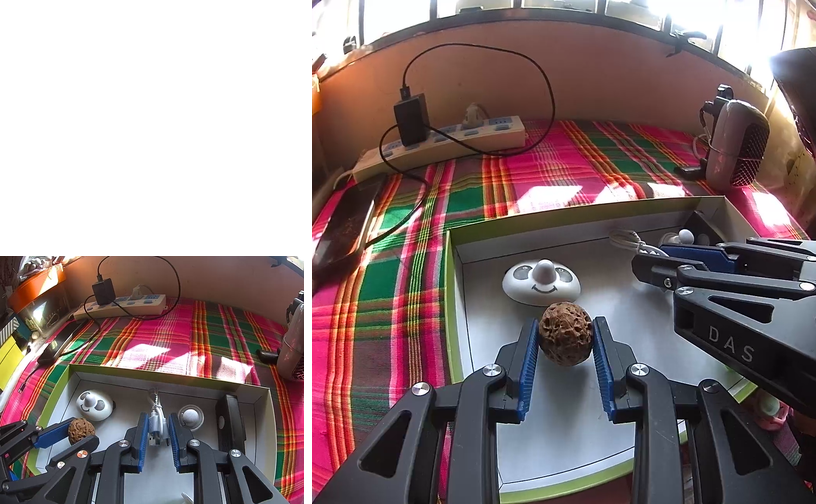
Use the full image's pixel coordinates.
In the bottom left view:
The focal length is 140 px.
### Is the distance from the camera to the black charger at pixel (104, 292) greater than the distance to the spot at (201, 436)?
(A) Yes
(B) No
A

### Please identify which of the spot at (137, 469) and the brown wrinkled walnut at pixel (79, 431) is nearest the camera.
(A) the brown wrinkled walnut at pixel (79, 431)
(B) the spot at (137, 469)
B

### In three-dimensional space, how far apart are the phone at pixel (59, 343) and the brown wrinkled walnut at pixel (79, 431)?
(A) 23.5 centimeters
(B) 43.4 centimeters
A

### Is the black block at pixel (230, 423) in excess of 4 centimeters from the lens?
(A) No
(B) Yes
B

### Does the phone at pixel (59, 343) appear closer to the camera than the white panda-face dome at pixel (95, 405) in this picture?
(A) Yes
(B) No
B

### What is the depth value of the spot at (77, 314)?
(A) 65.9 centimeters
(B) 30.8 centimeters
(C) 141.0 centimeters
B

